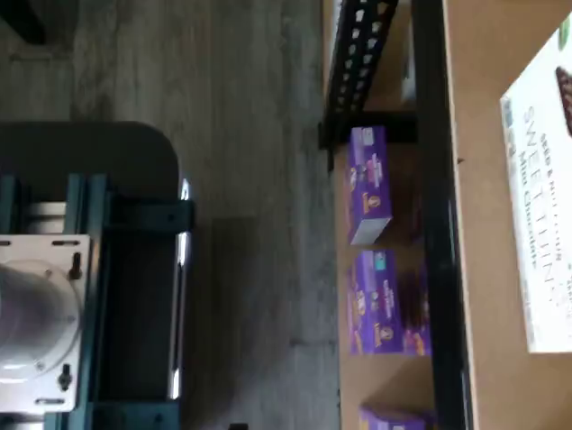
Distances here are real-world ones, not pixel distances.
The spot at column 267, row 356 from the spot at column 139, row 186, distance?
42.7cm

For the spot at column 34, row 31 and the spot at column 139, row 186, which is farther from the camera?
The spot at column 34, row 31

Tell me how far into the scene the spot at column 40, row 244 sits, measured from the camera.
62.1cm

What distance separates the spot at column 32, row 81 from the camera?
111.7cm

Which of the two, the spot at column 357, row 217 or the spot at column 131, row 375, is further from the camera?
The spot at column 357, row 217

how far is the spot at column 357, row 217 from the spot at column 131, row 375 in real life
37.5cm

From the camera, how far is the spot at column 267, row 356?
97.7cm

